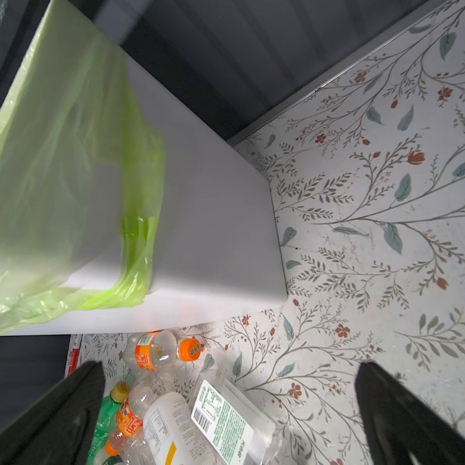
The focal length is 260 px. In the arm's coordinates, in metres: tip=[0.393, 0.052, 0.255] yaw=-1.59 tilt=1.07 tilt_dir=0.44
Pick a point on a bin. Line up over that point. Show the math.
Bin: at (214, 225)
Spot straight below the gripper: (378, 362)
Error right in the picture ≈ -0.093 m
Error up in the picture ≈ 0.118 m
Picture right, in the arm's axes = (cos(yaw), sin(yaw)) = (cos(-1.59), sin(-1.59)) = (-0.019, -1.000)
Picture up, in the arm's axes = (-sin(yaw), cos(yaw)) = (1.000, -0.019)
Move = error right × picture right + error up × picture up = -0.093 × (-0.019, -1.000) + 0.118 × (1.000, -0.019) = (0.120, 0.091) m
Goal = tip + move = (0.393, 0.052) + (0.120, 0.091) = (0.513, 0.143) m
Distance to move = √(0.120² + 0.091²) = 0.151 m
Lined up already (within 0.02 m)? 0.151 ≥ 0.02, so no
